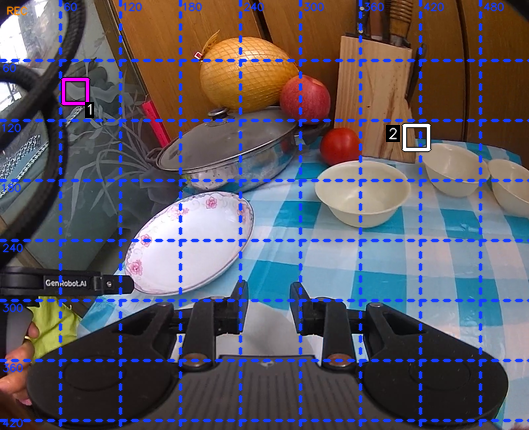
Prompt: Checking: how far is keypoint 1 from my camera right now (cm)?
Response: approx. 49.1 centimeters

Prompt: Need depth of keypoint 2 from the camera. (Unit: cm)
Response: approx. 40.8 centimeters

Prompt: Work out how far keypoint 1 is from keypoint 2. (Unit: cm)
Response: approx. 92.5 centimeters

